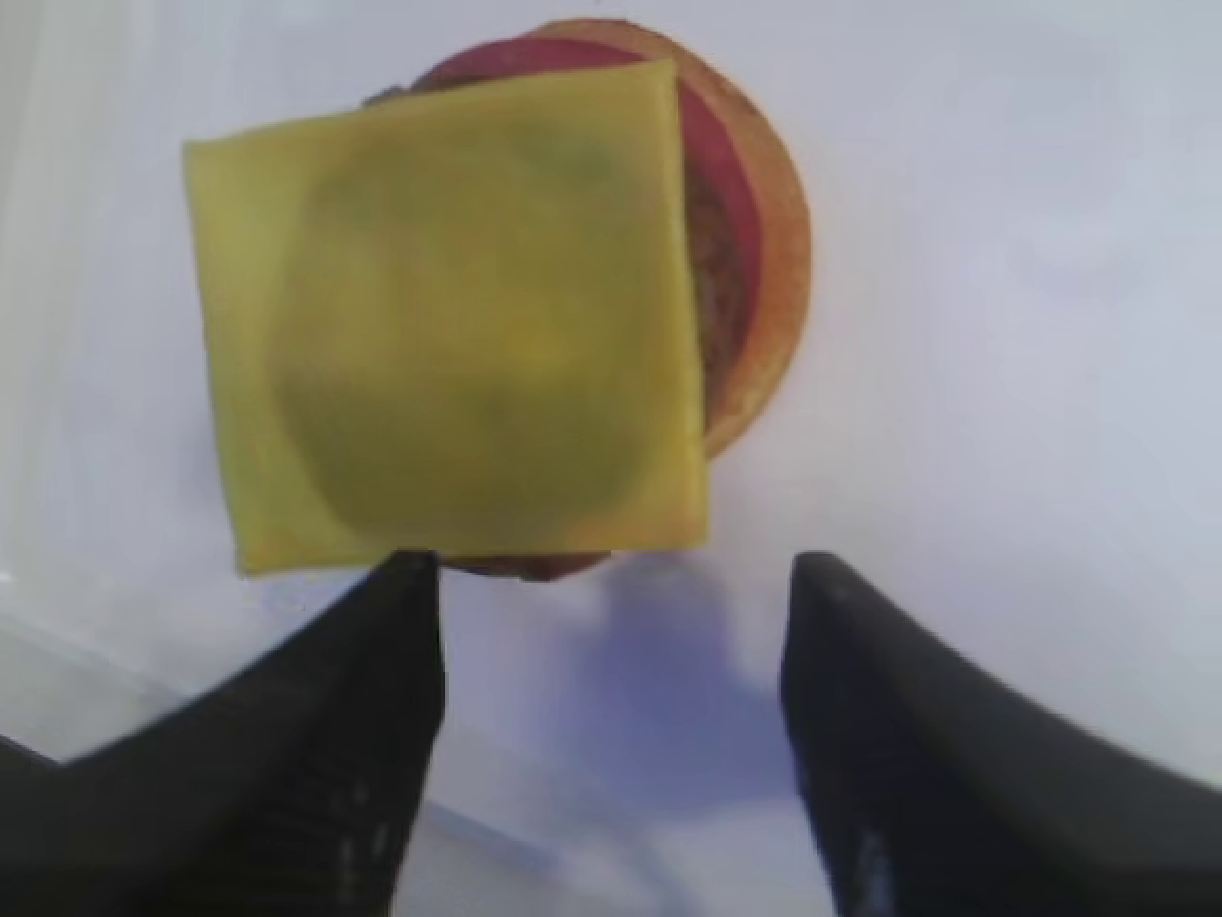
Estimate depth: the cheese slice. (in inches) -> 6.5 in
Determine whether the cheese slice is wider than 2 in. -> Yes
